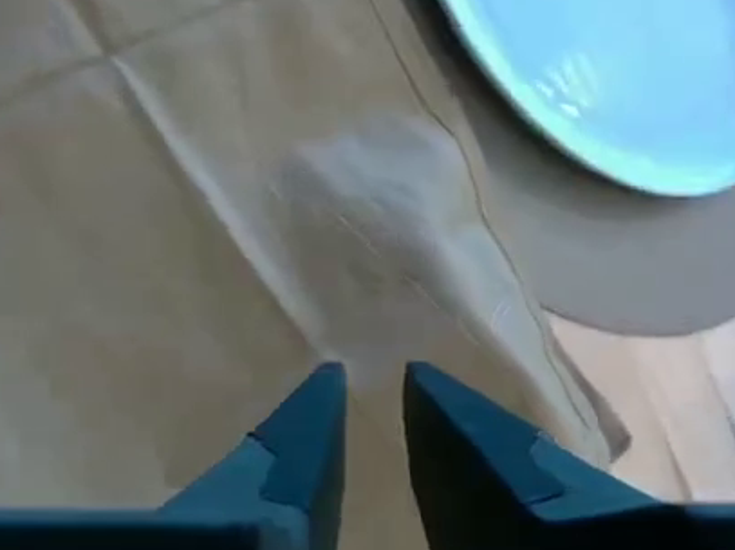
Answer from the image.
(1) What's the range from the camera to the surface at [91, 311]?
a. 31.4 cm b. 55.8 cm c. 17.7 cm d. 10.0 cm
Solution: c
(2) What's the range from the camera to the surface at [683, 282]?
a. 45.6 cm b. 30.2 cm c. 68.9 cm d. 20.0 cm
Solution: b
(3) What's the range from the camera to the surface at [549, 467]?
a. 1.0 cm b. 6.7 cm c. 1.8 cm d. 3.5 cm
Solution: b
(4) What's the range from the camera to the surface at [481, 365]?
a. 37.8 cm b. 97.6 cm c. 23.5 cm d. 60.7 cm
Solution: c
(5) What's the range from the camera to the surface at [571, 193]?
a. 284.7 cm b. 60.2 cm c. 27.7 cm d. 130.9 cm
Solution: c
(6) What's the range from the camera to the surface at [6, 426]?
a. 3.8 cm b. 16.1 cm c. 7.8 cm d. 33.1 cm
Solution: b
